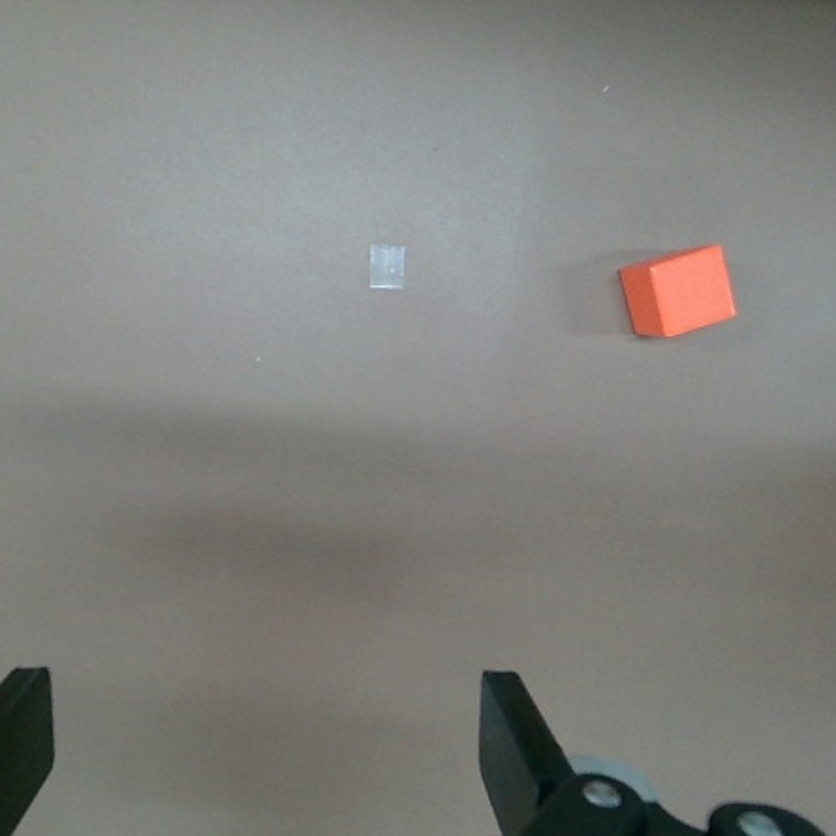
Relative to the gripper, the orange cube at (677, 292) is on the right.
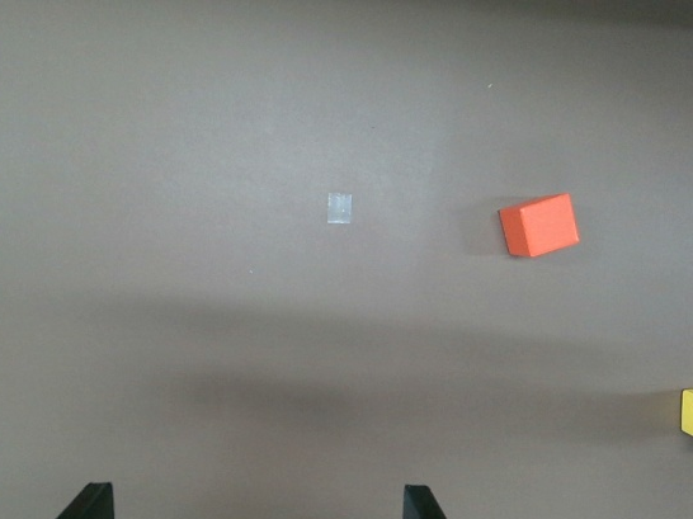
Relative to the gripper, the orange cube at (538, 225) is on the right.
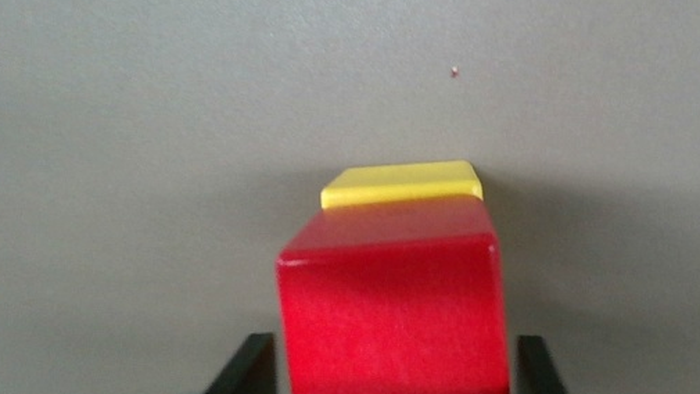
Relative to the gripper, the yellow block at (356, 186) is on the left.
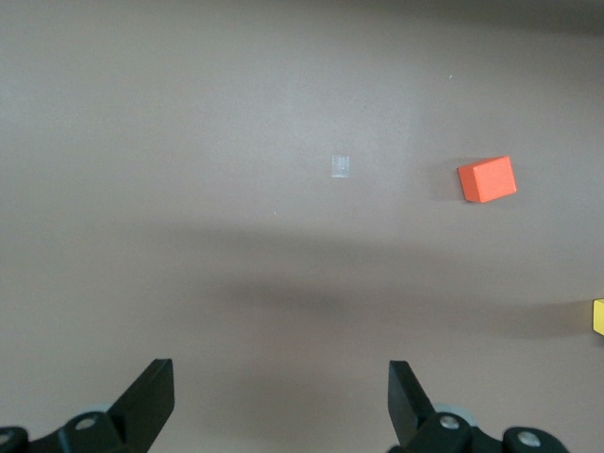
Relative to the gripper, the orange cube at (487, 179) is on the right.
